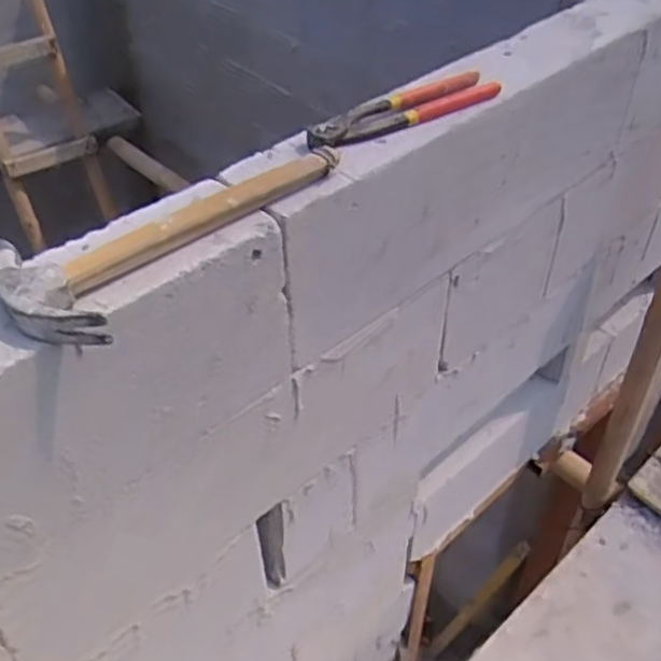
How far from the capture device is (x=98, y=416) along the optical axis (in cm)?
59.1

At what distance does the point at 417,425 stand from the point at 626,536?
3.124 ft

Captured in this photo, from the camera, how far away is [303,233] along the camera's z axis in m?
0.652

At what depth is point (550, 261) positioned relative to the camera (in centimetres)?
112.3

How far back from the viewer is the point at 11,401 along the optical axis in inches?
20.58

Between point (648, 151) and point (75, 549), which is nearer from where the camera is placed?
point (75, 549)

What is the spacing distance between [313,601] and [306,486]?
1.103 feet

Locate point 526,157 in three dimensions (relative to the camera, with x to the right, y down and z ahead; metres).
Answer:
(0.236, -0.207, 0.872)

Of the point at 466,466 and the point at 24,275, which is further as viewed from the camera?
the point at 466,466

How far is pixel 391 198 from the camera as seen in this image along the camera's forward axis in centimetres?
70.8

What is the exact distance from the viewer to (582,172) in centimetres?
102.3

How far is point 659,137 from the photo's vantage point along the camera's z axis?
119.3 centimetres

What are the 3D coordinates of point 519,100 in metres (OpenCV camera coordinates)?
(0.208, -0.253, 0.800)

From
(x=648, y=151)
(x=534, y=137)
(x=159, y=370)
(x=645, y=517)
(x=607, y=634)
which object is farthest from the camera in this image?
(x=645, y=517)

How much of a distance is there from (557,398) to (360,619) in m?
0.615

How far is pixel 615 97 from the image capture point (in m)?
0.999

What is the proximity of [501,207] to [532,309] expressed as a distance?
32.9 cm

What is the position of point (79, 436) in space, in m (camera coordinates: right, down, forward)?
(-0.202, 0.085, 0.589)

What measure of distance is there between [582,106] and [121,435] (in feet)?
2.290

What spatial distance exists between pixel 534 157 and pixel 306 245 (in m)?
0.378

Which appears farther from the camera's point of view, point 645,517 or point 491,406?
point 645,517

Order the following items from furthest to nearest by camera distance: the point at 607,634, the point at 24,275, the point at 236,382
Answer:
the point at 607,634 → the point at 236,382 → the point at 24,275

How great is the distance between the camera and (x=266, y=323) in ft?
2.266
